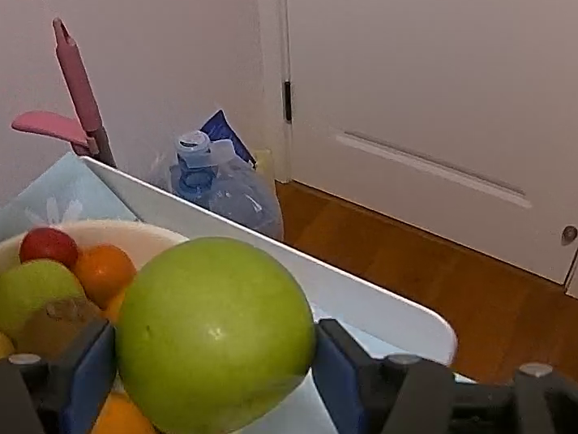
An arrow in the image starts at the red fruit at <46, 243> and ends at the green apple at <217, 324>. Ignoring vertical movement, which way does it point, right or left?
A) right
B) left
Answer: A
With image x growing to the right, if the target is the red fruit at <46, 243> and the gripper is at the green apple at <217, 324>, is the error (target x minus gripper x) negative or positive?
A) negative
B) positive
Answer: A
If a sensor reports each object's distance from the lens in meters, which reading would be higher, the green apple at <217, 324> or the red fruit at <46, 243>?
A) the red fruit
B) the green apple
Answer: A
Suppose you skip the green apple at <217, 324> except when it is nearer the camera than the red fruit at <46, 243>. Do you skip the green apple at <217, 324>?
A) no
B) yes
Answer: A
